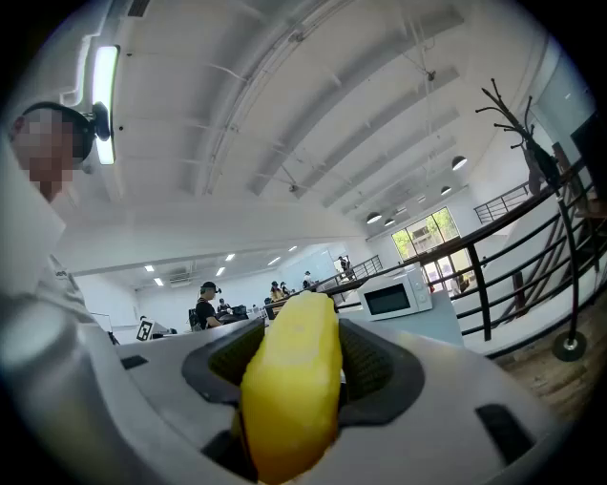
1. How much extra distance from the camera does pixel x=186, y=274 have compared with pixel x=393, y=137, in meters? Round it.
Approx. 2.1 m.
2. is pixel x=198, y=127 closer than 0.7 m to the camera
No.
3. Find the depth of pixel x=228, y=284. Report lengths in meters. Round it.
Approx. 6.0 m.
